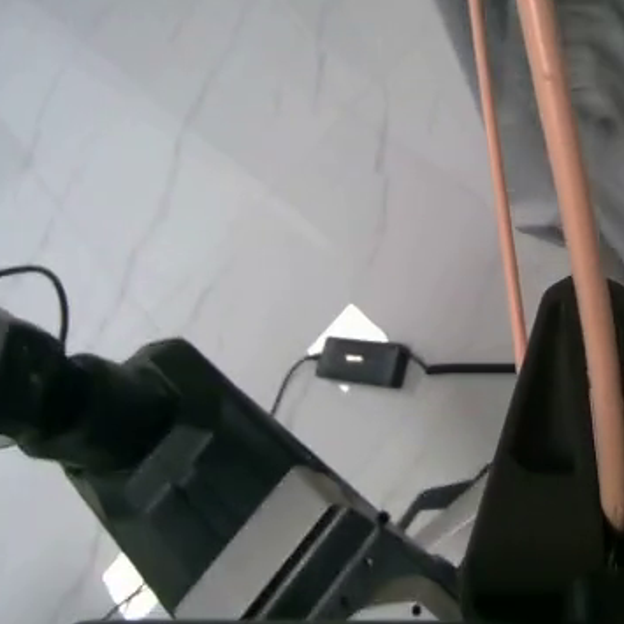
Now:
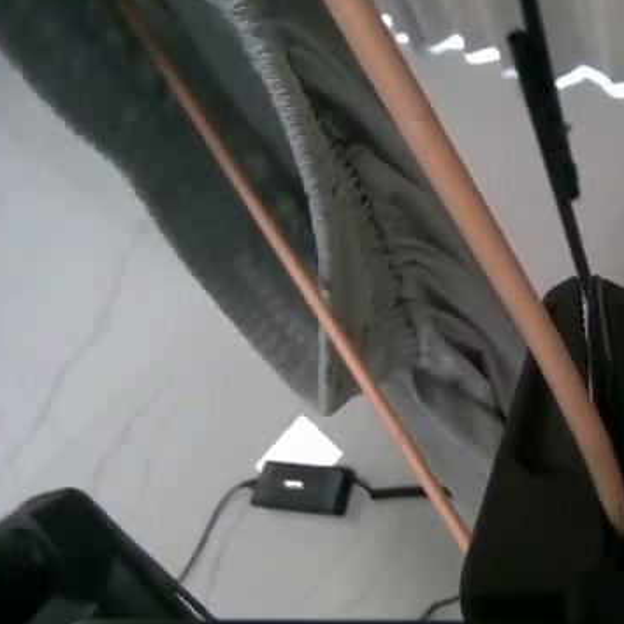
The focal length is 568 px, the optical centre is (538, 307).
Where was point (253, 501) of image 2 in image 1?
[318, 372]
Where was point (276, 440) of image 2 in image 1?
[335, 319]
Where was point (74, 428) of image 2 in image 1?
[151, 304]
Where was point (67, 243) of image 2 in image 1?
[124, 127]
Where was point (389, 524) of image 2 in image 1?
[443, 398]
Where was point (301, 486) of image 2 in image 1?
[361, 360]
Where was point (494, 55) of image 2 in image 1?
out of view
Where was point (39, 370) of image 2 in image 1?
[113, 250]
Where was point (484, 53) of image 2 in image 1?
out of view
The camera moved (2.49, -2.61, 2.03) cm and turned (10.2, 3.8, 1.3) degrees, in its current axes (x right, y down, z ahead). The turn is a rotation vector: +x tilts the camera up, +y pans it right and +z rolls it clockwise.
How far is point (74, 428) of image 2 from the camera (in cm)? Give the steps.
Same point in image 1: (151, 304)
Lens distortion: too large to triangulate
Depth ≈ 145.9 cm
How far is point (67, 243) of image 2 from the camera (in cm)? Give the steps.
Same point in image 1: (124, 127)
Lens distortion: too large to triangulate
Depth ≈ 185.0 cm
